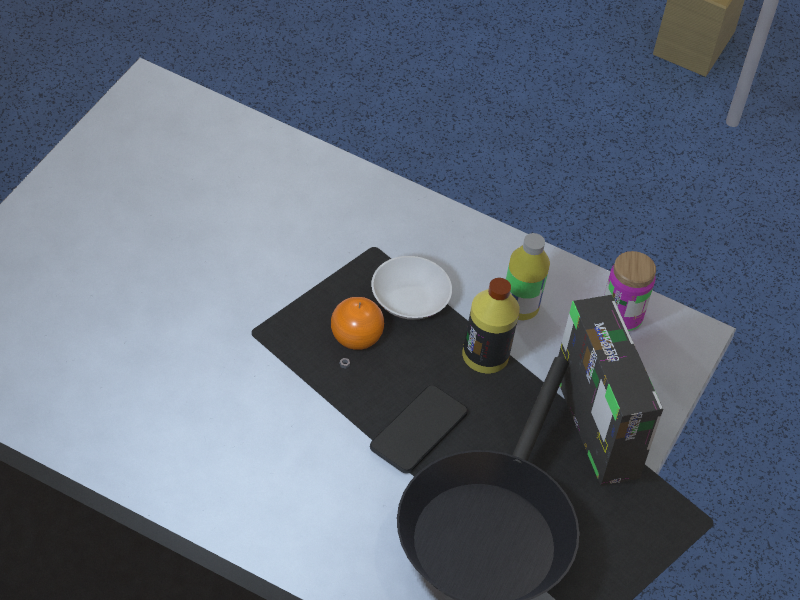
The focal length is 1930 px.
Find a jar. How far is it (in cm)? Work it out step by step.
Location: (632, 286)
Edges: (607, 283), (649, 296)
Span in pixels = sqrt((649 - 607)**2 + (296 - 283)**2) = 44 px
Real span ~ 6.2 cm
Depth = focal length * real span / span in pixels = 1930 * 6.2 / 44 = 272.0 cm
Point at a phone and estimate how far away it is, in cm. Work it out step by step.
Location: (418, 429)
Edges: (402, 412), (435, 445)
Span in pixels = sqrt((435 - 402)**2 + (445 - 412)**2) = 47 px
Real span ~ 6.8 cm
Depth = focal length * real span / span in pixels = 1930 * 6.8 / 47 = 279.2 cm
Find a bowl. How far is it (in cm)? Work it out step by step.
Location: (411, 287)
Edges: (372, 288), (451, 288)
Span in pixels = 451 - 372 = 79 px
Real span ~ 11.5 cm
Depth = focal length * real span / span in pixels = 1930 * 11.5 / 79 = 280.9 cm
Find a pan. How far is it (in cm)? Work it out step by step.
Location: (491, 518)
Edges: (407, 486), (551, 477)
Span in pixels = sqrt((551 - 407)**2 + (486 - 477)**2) = 144 px
Real span ~ 19.4 cm
Depth = focal length * real span / span in pixels = 1930 * 19.4 / 144 = 260.0 cm
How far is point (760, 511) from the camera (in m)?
3.442
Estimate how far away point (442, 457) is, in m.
2.573
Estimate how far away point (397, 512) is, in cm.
251.0
